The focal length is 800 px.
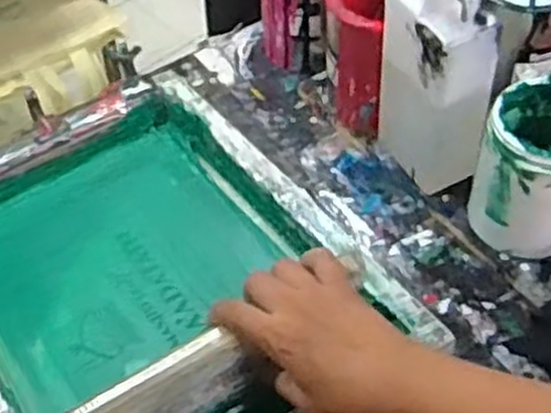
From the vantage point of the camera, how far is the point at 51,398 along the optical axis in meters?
0.68

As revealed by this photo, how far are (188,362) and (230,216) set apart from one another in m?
0.27

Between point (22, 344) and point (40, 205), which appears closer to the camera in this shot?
point (22, 344)

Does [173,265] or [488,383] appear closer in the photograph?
[488,383]

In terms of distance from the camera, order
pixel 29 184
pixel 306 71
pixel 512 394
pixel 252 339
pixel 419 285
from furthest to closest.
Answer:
pixel 306 71
pixel 29 184
pixel 419 285
pixel 252 339
pixel 512 394

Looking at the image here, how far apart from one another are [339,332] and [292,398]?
2.94 inches

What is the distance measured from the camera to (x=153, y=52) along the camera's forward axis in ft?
8.48

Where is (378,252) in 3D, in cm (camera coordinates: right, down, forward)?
(10.1, 4.6, 79.5)

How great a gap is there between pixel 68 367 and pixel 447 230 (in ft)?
1.27

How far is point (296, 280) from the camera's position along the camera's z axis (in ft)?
1.94

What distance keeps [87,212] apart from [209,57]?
0.28 meters

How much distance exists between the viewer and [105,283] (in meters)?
0.76

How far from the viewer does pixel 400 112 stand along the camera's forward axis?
31.36 inches

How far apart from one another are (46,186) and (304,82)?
32.2 centimetres

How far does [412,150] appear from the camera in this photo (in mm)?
805

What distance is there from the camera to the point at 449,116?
734 millimetres

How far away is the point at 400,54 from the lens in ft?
2.42

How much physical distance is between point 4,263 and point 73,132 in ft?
0.54

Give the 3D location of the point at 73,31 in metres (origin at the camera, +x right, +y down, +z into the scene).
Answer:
(-0.399, -0.345, 1.569)

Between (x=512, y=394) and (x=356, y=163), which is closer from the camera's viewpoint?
(x=512, y=394)

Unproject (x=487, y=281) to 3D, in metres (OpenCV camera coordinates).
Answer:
(0.200, 0.071, 0.764)

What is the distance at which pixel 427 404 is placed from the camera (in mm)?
523

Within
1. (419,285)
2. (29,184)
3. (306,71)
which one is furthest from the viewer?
(306,71)
